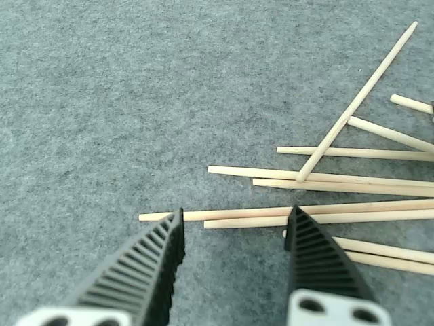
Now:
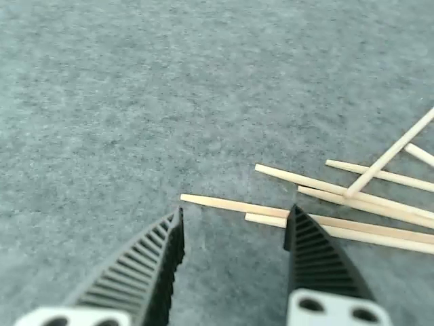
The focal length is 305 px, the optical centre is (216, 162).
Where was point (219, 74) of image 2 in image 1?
[162, 84]
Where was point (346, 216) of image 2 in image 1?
[303, 199]
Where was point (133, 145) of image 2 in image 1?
[87, 171]
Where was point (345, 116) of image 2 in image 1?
[289, 101]
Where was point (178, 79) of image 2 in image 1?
[122, 98]
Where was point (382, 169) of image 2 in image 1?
[330, 146]
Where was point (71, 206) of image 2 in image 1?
[33, 244]
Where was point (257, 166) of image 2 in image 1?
[211, 167]
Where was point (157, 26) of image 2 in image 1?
[95, 50]
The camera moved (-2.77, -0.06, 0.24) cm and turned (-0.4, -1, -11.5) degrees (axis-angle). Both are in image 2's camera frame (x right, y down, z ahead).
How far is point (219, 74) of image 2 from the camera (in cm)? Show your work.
In image 1: (162, 84)
Lens distortion: small
With the camera's turn undone = (162, 84) rotated by (0.4, 1, 11.5) degrees = (184, 73)
Shift in x = 184 − 219 = -35 px
Pixels from centre = 184 − 216 = -32 px
Depth = (focal length × move right − pixels from centre × move ahead) / shift = (305 × (-2.77) − (-32) × 0.24) / (-35) = (-844.85 − (-7.68)) / (-35) = -837.17 / (-35) = 23.9 cm
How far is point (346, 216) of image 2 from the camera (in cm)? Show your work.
In image 1: (303, 199)
Lens distortion: small
With the camera's turn undone = (303, 199) rotated by (0.4, 1, 11.5) degrees = (300, 214)
Shift in x = 300 − 346 = -46 px
Pixels from centre = 300 − 216 = 84 px
Depth = (focal length × move right − pixels from centre × move ahead) / shift = (305 × (-2.77) − 84 × 0.24) / (-46) = (-844.85 − 20.16) / (-46) = -865.01 / (-46) = 18.8 cm
